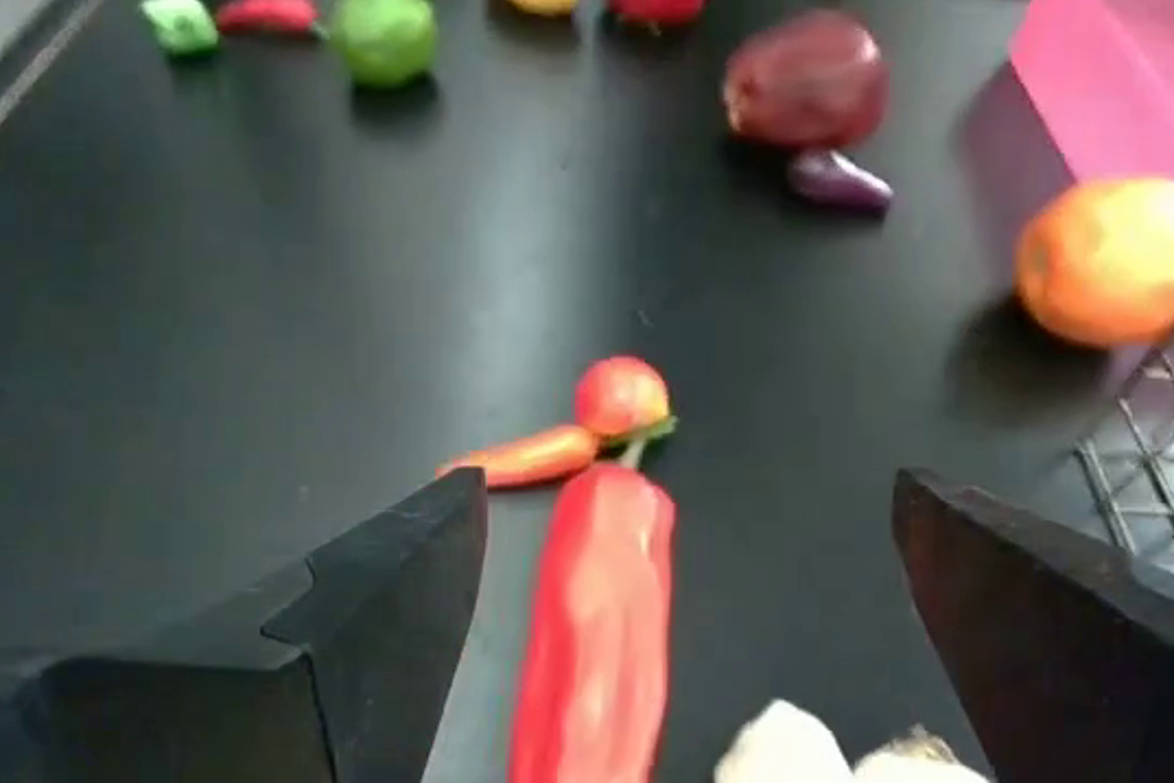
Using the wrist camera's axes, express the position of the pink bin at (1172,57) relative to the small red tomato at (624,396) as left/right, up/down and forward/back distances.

36.4 cm right, then 22.4 cm up, then 22.9 cm forward

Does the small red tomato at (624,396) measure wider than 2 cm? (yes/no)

yes

